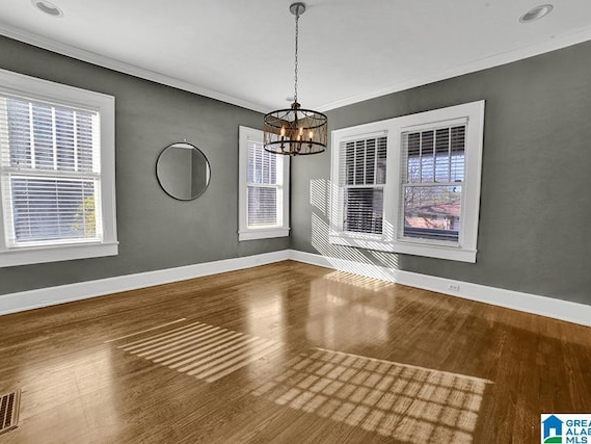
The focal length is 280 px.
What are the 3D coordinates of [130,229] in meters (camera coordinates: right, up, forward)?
(-2.20, -0.10, 3.72)

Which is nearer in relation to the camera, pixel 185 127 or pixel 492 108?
pixel 492 108

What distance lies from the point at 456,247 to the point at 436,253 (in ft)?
0.83

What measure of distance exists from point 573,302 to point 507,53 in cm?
280

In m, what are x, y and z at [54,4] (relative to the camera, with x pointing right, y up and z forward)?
(-2.12, 1.91, 2.43)

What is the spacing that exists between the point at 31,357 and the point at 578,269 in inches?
199

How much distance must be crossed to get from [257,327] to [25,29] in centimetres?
379

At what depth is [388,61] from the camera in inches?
137

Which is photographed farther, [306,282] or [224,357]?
[306,282]

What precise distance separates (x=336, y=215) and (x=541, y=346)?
314 cm

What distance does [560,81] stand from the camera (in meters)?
3.07

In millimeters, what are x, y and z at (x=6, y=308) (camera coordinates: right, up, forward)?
(-3022, -902, 2875)

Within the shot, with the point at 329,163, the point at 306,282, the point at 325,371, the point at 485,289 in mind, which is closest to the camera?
the point at 325,371

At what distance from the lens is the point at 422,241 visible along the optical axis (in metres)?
4.08

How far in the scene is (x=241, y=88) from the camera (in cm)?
431

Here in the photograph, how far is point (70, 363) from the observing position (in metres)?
2.07

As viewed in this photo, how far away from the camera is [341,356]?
230cm

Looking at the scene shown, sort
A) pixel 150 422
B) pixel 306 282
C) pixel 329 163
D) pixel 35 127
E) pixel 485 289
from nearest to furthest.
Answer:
pixel 150 422, pixel 35 127, pixel 485 289, pixel 306 282, pixel 329 163

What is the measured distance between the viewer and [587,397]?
1858 mm

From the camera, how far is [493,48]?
3.22 meters

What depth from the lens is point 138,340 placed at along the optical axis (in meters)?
2.45

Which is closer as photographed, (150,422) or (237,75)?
(150,422)

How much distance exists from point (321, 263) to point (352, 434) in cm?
389
